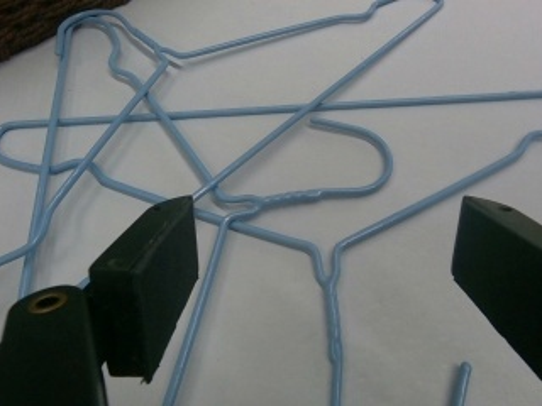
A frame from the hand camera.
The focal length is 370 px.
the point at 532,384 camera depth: 14.9 cm
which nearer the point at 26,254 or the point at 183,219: the point at 183,219
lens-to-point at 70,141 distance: 23.7 cm
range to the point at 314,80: 25.3 cm
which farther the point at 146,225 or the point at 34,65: the point at 34,65
